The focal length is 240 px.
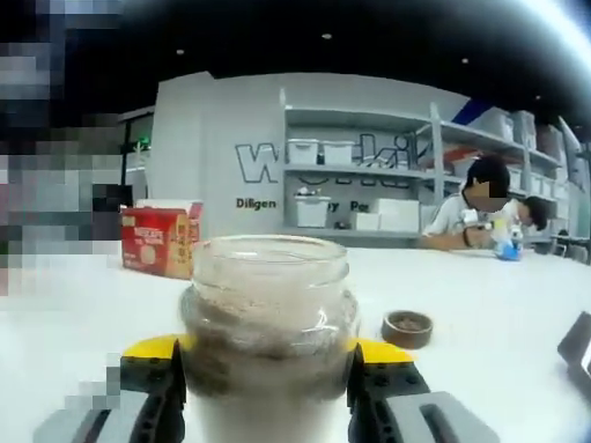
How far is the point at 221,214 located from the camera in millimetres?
2822

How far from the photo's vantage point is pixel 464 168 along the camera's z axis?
219.7cm

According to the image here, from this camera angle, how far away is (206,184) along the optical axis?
2785 mm

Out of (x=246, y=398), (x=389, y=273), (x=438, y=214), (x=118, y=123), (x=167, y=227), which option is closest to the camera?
(x=246, y=398)

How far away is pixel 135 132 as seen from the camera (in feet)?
10.509

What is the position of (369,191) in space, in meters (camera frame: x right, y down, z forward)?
(0.839, -0.337, 2.671)

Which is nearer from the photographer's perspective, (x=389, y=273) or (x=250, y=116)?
(x=389, y=273)

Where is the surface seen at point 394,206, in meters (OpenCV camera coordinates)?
(0.928, -0.140, 2.151)

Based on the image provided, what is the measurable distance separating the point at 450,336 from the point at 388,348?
0.305 m

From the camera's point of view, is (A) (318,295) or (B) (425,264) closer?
(A) (318,295)

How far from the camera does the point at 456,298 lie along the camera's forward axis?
1.420 ft

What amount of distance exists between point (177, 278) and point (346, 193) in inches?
93.34

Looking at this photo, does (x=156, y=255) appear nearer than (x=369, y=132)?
Yes

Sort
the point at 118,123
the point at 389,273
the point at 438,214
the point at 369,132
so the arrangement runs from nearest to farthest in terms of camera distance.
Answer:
the point at 389,273, the point at 438,214, the point at 369,132, the point at 118,123

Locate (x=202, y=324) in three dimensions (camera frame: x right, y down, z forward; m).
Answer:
(-0.028, 0.032, 0.068)

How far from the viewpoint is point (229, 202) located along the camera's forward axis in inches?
110.46

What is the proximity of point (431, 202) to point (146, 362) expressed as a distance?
3.018 m

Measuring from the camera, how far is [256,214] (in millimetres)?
2801

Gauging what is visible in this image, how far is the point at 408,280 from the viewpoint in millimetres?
583

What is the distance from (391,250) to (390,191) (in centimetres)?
185.1

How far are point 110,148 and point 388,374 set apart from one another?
4.710m

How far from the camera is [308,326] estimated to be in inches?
2.78

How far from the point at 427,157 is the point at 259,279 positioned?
120.36 inches
